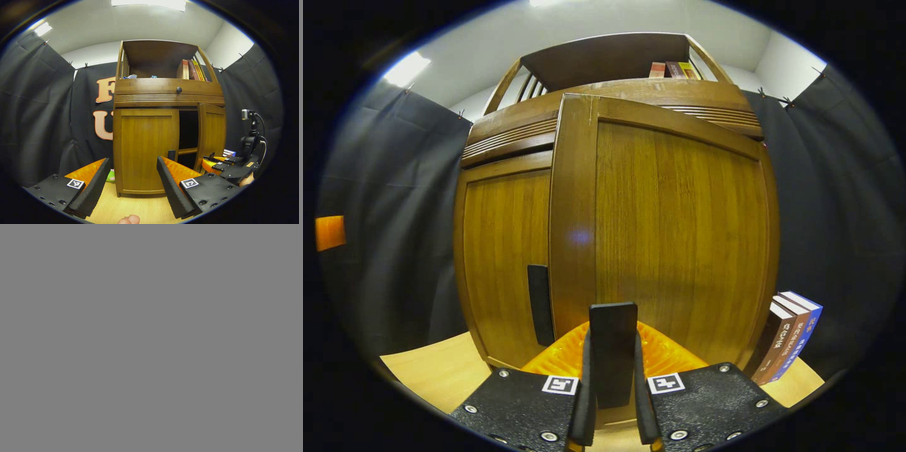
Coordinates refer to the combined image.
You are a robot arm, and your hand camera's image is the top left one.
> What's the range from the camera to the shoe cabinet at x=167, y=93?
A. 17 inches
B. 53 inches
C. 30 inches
A.
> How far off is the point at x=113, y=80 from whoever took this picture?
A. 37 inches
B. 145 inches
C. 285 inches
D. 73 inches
A.
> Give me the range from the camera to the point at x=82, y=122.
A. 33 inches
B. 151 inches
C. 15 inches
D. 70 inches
A.
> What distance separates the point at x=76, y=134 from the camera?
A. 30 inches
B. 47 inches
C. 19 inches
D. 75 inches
A.
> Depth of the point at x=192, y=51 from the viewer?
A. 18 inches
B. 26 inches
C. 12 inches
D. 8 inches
B.
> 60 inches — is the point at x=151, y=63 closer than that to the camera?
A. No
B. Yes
B.
